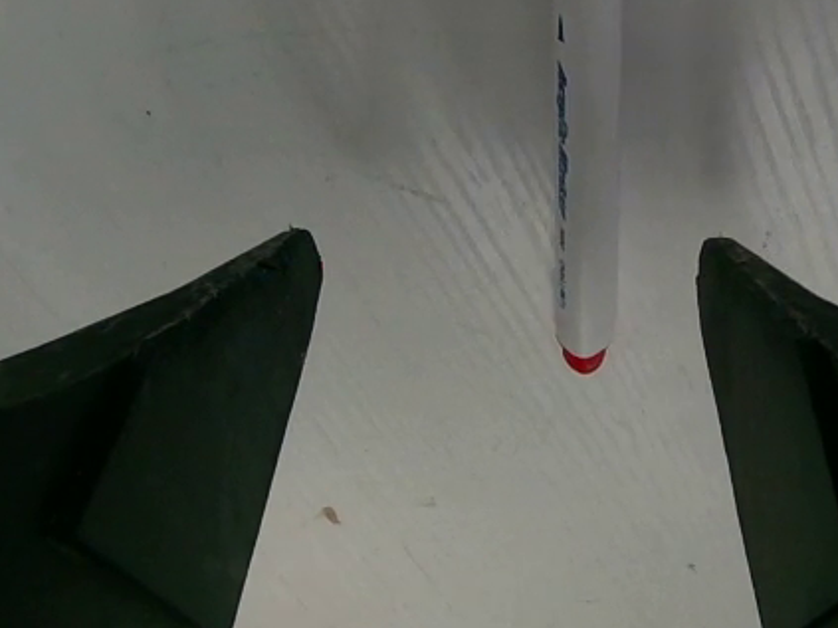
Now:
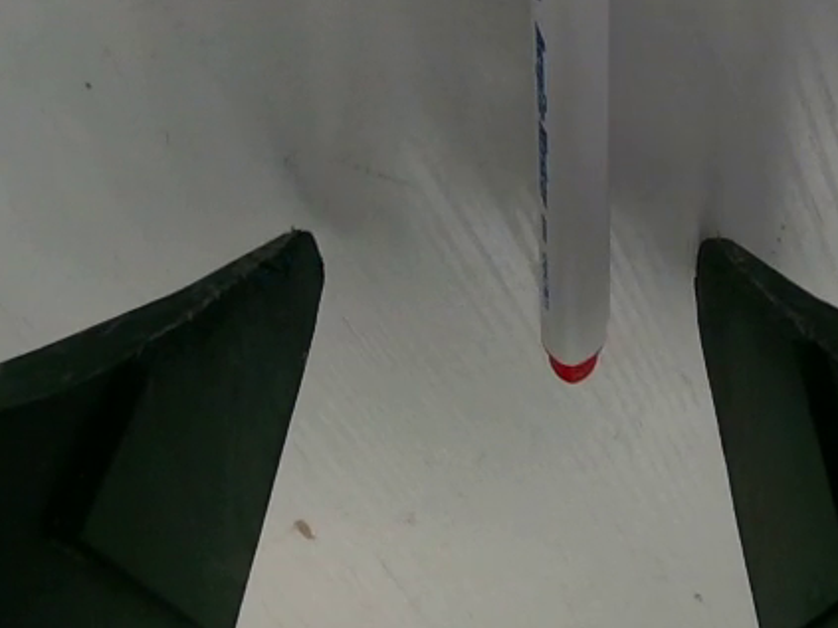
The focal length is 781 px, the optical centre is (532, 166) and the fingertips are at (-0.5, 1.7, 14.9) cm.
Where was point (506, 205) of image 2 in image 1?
[525, 216]
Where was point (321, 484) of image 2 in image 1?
[348, 471]
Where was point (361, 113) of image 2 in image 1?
[397, 138]
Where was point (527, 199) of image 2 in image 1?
[545, 210]
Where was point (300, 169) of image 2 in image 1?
[339, 187]
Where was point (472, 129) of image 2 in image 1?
[498, 151]
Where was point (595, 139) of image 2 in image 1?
[608, 159]
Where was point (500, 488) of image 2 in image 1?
[514, 471]
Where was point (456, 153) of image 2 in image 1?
[483, 172]
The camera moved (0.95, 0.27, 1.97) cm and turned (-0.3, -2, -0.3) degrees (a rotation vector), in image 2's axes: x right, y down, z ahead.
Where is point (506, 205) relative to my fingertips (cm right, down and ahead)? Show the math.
Match in image 1: (525, 216)
Lens distortion: small
With the camera's turn undone = (525, 216) rotated by (0.3, 2, 0.3) degrees = (552, 212)
Disparity in x = 552 − 506 = 46 px
Pixels from centre = 552 − 532 = 20 px
Depth = (focal length × move right − pixels from centre × move ahead) ÷ disparity = (781 × 0.95 − 20 × 1.97) ÷ 46 = (741.95 − 39.4) ÷ 46 = 702.55 ÷ 46 = 15.3 cm
Right of the camera = (x − centre x) × depth ÷ focal length = (506 − 532) × 15.3 ÷ 781 = -0.5 cm
Down from the camera = (y − centre y) × depth ÷ focal length = (205 − 166) × 15.3 ÷ 781 = 0.8 cm
From the fingertips = (right, down, depth) − fingertips = (-0.5, 0.8, 15.3) − (-0.5, 1.7, 14.9) = (0.0, -0.9, 0.4) cm
Would closing now pinch that exact spot? maybe
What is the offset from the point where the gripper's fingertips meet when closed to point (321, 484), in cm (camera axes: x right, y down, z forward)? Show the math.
Match in image 1: (348, 471)
Lens distortion: small
With the camera's turn undone = (348, 471) rotated by (0.3, 2, 0.3) degrees = (375, 463)
Disparity in x = 375 − 321 = 54 px
Pixels from centre = 375 − 532 = -157 px
Depth = (focal length × move right − pixels from centre × move ahead) ÷ disparity = (781 × 0.95 − (-157) × 1.97) ÷ 54 = (741.95 − (-309.29)) ÷ 54 = 1051.24 ÷ 54 = 19.5 cm
Right of the camera = (x − centre x) × depth ÷ focal length = (321 − 532) × 19.5 ÷ 781 = -5.3 cm
Down from the camera = (y − centre y) × depth ÷ focal length = (484 − 166) × 19.5 ÷ 781 = 7.9 cm
From the fingertips = (right, down, depth) − fingertips = (-5.3, 7.9, 19.5) − (-0.5, 1.7, 14.9) = (-4.8, 6.2, 4.6) cm
Would closing now pinch that exact spot? no
